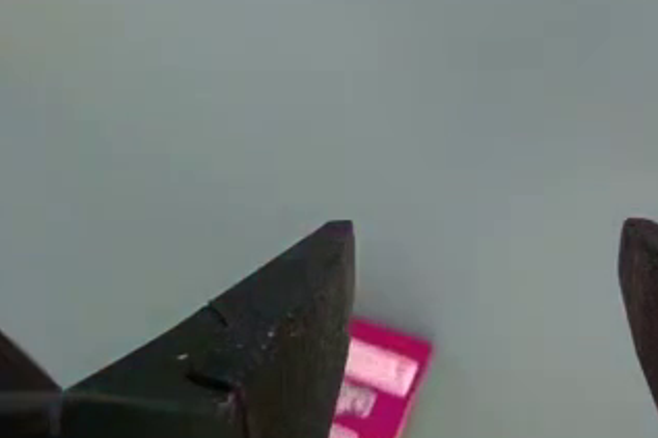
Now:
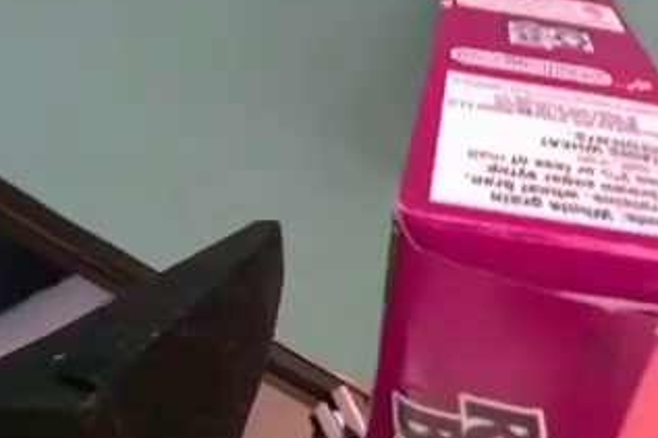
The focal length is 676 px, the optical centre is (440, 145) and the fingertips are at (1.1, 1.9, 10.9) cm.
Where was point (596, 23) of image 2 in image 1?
[392, 384]
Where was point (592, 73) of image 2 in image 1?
[350, 437]
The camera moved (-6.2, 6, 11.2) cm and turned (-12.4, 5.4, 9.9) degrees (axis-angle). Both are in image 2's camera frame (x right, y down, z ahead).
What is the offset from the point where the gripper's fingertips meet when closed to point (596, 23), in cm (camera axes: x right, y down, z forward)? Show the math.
In image 1: (392, 384)
Lens distortion: small
Without the rotation = (392, 384) rotated by (12.4, -5.4, -9.9) degrees = (360, 240)
Disparity in x = 360 - 596 = -236 px
Pixels from centre = 360 - 440 = -80 px
Depth = (focal length * move right - pixels from centre * move ahead) / disparity = (676 * (-6.2) - (-80) * 11.2) / (-236) = (-4191.2 - (-896)) / (-236) = -3295.2 / (-236) = 14.0 cm
Right of the camera = (x - centre x) * depth / focal length = (596 - 440) * 14.0 / 676 = 3.2 cm
Down from the camera = (y - centre y) * depth / focal length = (23 - 145) * 14.0 / 676 = -2.5 cm
From the fingertips = (right, down, depth) - fingertips = (3.2, -2.5, 14.0) - (1.1, 1.9, 10.9) = (2.1, -4.4, 3.1) cm
Between the fingers? no
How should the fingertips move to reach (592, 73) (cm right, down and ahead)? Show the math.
In image 1: (350, 437)
Lens distortion: small
Without the rotation = (350, 437) rotated by (12.4, -5.4, -9.9) degrees = (330, 295)
Disparity in x = 330 - 592 = -262 px
Pixels from centre = 330 - 440 = -110 px
Depth = (focal length * move right - pixels from centre * move ahead) / disparity = (676 * (-6.2) - (-110) * 11.2) / (-262) = (-4191.2 - (-1232)) / (-262) = -2959.2 / (-262) = 11.3 cm
Right of the camera = (x - centre x) * depth / focal length = (592 - 440) * 11.3 / 676 = 2.5 cm
Down from the camera = (y - centre y) * depth / focal length = (73 - 145) * 11.3 / 676 = -1.2 cm
From the fingertips = (right, down, depth) - fingertips = (2.5, -1.2, 11.3) - (1.1, 1.9, 10.9) = (1.4, -3.1, 0.4) cm
Between the fingers? no
